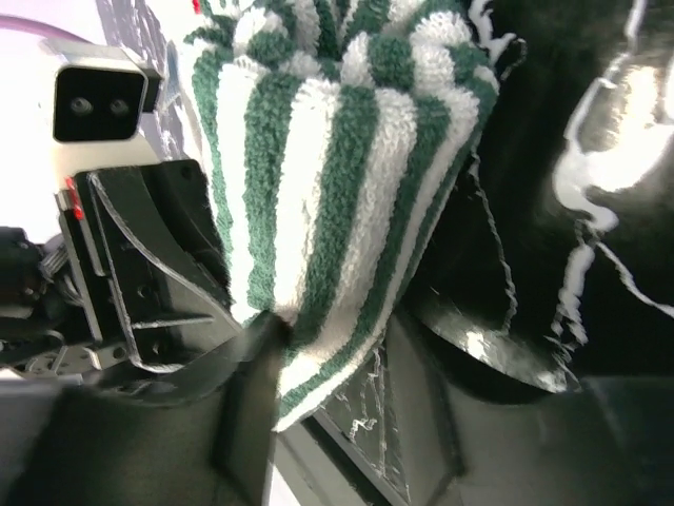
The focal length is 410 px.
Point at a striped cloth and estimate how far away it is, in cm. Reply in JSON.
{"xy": [342, 111], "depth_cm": 8.3}
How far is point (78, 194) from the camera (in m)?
0.188
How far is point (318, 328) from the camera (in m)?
0.125
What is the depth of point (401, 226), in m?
0.104
